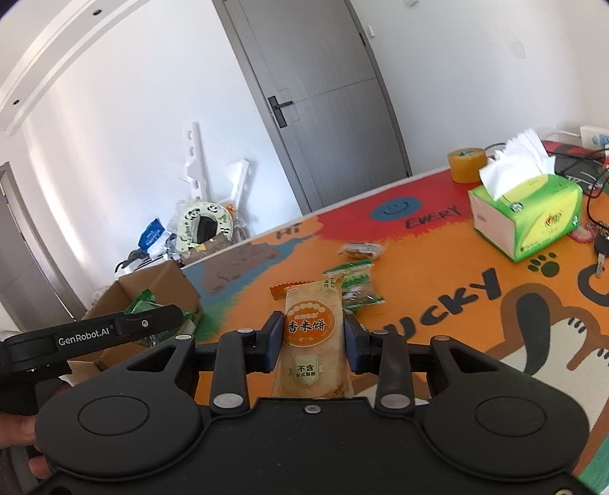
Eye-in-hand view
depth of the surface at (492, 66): 63 centimeters.
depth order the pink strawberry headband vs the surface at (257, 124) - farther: Not in the image.
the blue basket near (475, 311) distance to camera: No blue basket in view.
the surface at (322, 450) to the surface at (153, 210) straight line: 226 centimeters.
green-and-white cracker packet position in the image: (352, 284)
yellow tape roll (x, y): (466, 164)
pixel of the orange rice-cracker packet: (312, 335)
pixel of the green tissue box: (529, 221)
